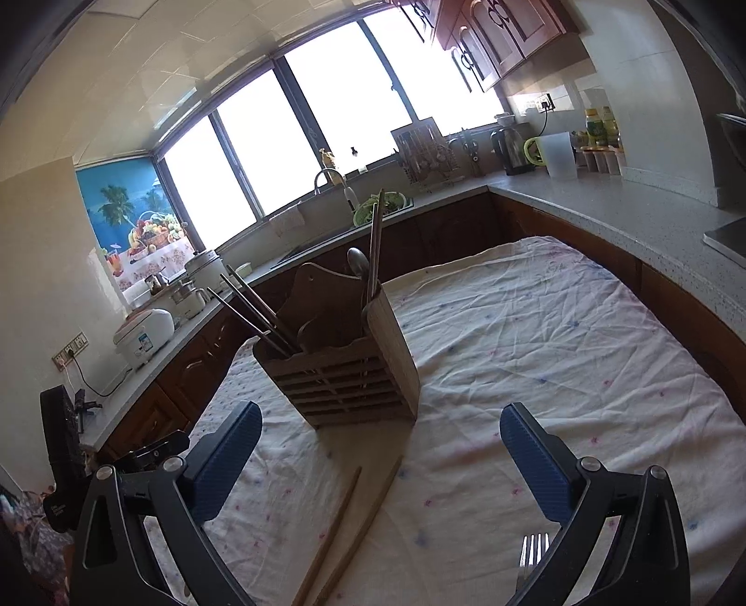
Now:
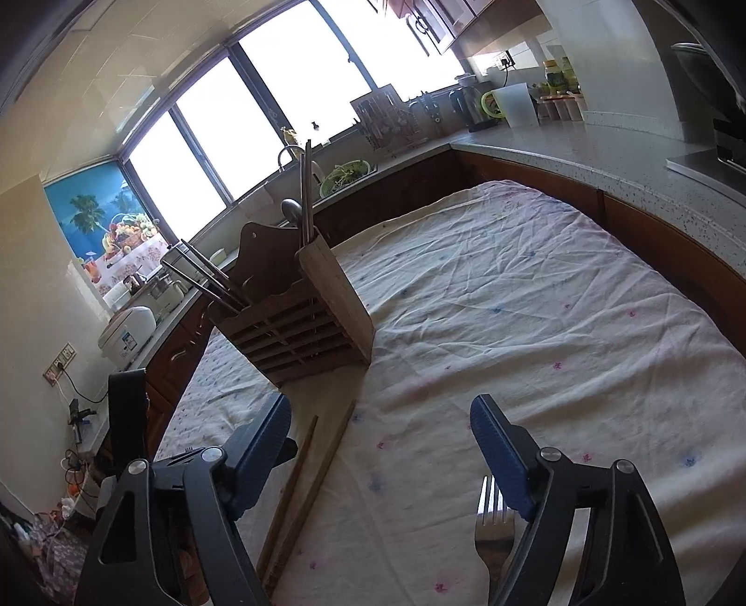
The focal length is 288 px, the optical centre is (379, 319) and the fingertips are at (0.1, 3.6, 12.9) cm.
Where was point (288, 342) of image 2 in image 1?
[338, 392]
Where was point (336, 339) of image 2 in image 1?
[388, 395]
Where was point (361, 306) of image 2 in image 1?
[412, 363]
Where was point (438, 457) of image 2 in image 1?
[483, 518]
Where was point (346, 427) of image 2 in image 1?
[392, 482]
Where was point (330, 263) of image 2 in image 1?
[390, 321]
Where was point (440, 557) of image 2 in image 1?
[481, 603]
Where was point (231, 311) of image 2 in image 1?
[280, 353]
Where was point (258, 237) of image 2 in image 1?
[315, 281]
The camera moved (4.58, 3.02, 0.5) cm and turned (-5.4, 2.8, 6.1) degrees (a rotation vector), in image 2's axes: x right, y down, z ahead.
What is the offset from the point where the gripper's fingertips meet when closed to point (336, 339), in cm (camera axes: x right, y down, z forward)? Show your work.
Match in image 1: (388, 395)
Lens distortion: small
With the camera's turn undone = (388, 395) rotated by (5.4, -2.8, -6.1) degrees = (380, 366)
Parallax in x = 380 - 336 = 44 px
Pixels from centre = 380 - 379 = 1 px
Depth = (focal length × move right - pixels from centre × move ahead) / parallax = (288 × 4.58 - 1 × 0.5) / 44 = (1319.04 - 0.5) / 44 = 1318.54 / 44 = 30.0 cm
Right of the camera = (x - centre x) × depth / focal length = (336 - 379) × 30.0 / 288 = -4.5 cm
Down from the camera = (y - centre y) × depth / focal length = (339 - 319) × 30.0 / 288 = 2.1 cm
From the fingertips = (right, down, depth) - fingertips = (-4.5, 2.1, 30.0) - (0.1, 3.6, 12.9) = (-4.6, -1.5, 17.1) cm
Would closing now pinch that exact spot? no
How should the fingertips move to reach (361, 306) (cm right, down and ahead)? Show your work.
Match in image 1: (412, 363)
Lens distortion: small
With the camera's turn undone = (412, 363) rotated by (5.4, -2.8, -6.1) degrees = (401, 332)
Parallax in x = 401 - 361 = 40 px
Pixels from centre = 401 - 379 = 22 px
Depth = (focal length × move right - pixels from centre × move ahead) / parallax = (288 × 4.58 - 22 × 0.5) / 40 = (1319.04 - 11) / 40 = 1308.04 / 40 = 32.7 cm
Right of the camera = (x - centre x) × depth / focal length = (361 - 379) × 32.7 / 288 = -2.0 cm
Down from the camera = (y - centre y) × depth / focal length = (306 - 319) × 32.7 / 288 = -1.5 cm
From the fingertips = (right, down, depth) - fingertips = (-2.0, -1.5, 32.7) - (0.1, 3.6, 12.9) = (-2.1, -5.1, 19.8) cm
Would closing now pinch that exact spot? no
